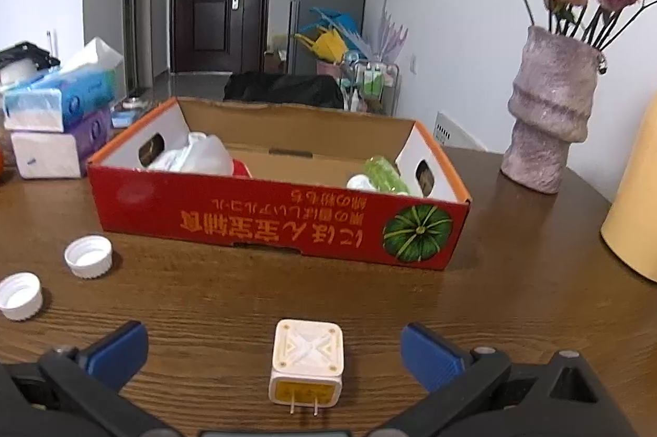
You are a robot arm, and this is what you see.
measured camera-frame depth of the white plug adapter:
8.2 inches.
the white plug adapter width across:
1.6 inches.
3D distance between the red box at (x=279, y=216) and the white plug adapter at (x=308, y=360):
5.5 inches.
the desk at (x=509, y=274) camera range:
13.1 inches.
